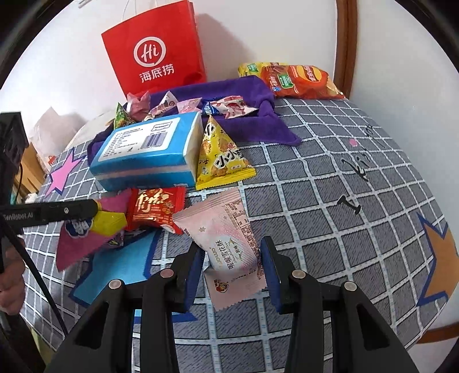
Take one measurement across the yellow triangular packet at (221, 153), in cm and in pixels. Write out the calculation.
Physical size ≈ 5.7 cm
Endpoints: (197, 172), (234, 143)
Size in the image = sqrt((234 - 197)^2 + (172 - 143)^2) = 47 px
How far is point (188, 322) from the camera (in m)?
0.119
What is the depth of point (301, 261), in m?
0.142
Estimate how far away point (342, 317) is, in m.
0.050
